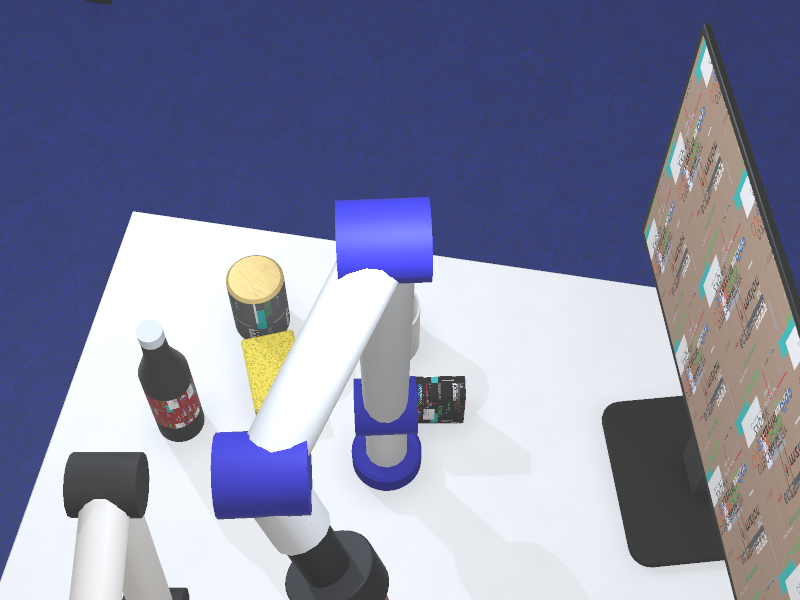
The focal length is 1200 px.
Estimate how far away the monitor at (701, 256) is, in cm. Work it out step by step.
Physical span ≈ 62.3 cm
Opposite edges: (701, 32), (701, 562)
Span in pixels = 562 - 32 = 530 px
Depth = focal length × physical span / span in pixels = 1200 × 62.3 / 530 = 141.1 cm
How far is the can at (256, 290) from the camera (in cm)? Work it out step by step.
Physical span ≈ 10.5 cm
Opposite edges: (250, 256), (265, 334)
Span in pixels = √((265 - 250)² + (334 - 256)²) = 79 px
Depth = focal length × physical span / span in pixels = 1200 × 10.5 / 79 = 159.5 cm
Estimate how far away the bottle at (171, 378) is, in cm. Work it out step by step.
Physical span ≈ 5.8 cm
Opposite edges: (143, 388), (190, 372)
Span in pixels = √((190 - 143)² + (388 - 372)²) = 50 px
Depth = focal length × physical span / span in pixels = 1200 × 5.8 / 50 = 139.2 cm
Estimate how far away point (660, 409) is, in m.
1.546
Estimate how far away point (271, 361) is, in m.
1.549
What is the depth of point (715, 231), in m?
1.274
